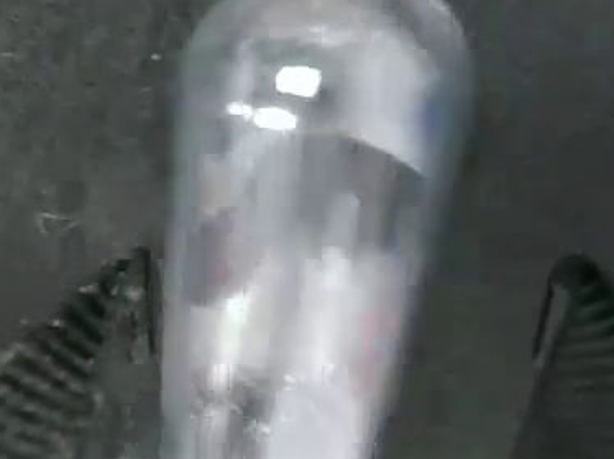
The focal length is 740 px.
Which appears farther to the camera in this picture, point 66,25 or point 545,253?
point 545,253

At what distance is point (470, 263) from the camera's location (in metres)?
0.155

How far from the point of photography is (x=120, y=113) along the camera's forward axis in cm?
13.4

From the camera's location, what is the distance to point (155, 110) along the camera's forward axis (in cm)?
13.4

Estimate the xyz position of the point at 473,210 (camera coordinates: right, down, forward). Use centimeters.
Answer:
(3.2, -0.4, 14.8)

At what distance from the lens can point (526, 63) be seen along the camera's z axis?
0.434 feet

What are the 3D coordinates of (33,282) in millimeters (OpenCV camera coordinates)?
(-58, 11, 154)

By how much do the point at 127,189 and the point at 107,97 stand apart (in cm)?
2.0

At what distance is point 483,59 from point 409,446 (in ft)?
0.314

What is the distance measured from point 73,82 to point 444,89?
0.067m

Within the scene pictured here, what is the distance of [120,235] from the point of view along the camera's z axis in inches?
5.84

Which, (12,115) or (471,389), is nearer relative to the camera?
(12,115)

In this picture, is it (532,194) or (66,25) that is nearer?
(66,25)

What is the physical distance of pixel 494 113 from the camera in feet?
0.450

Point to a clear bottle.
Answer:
(311,197)

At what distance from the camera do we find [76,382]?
0.094 metres

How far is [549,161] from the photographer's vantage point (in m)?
0.143

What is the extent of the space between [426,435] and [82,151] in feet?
0.337
